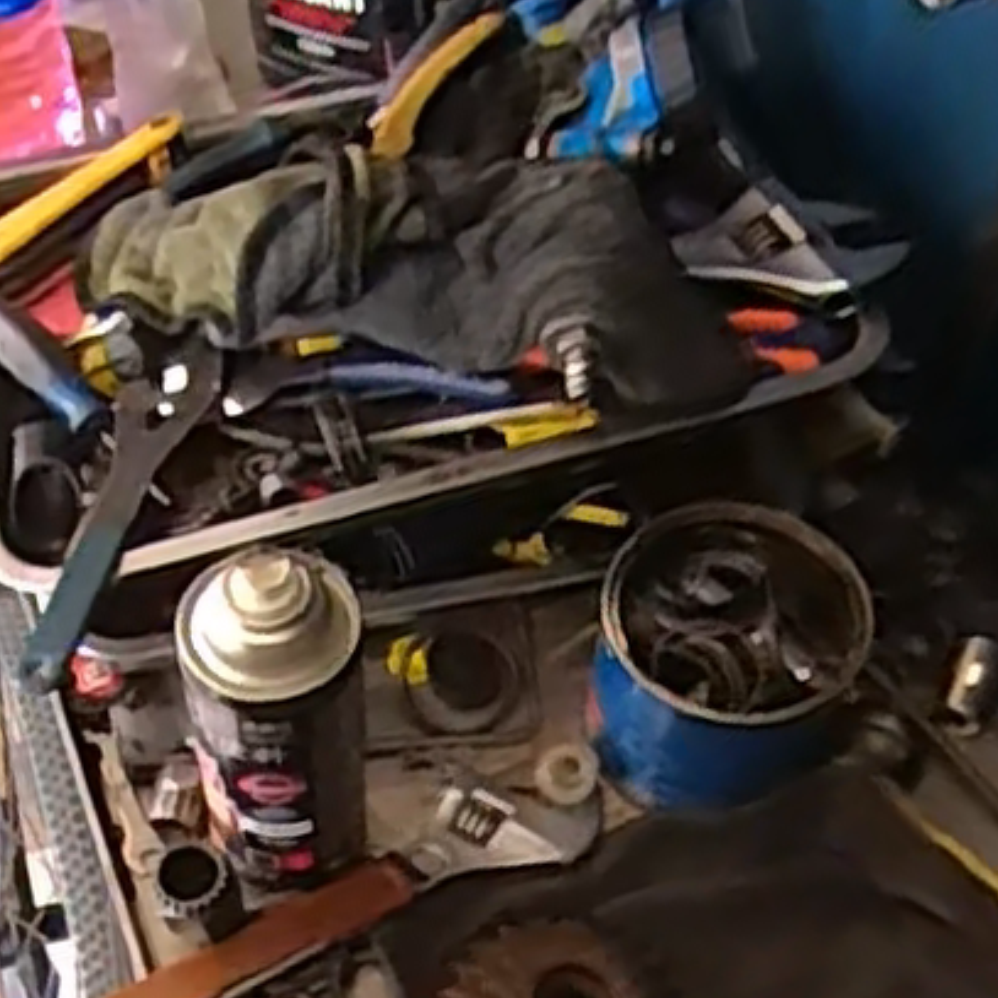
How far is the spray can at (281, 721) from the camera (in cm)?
58.1
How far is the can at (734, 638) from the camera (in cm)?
63.5
